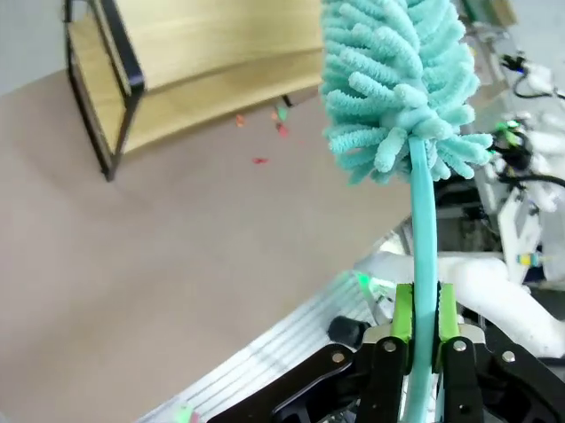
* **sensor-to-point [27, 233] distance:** 37 cm
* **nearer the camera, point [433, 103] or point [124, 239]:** point [433, 103]
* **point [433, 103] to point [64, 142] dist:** 51 cm
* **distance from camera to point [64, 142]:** 42 cm
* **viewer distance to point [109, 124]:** 34 cm
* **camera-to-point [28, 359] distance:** 33 cm
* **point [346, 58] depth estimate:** 14 cm
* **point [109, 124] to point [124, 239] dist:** 20 cm
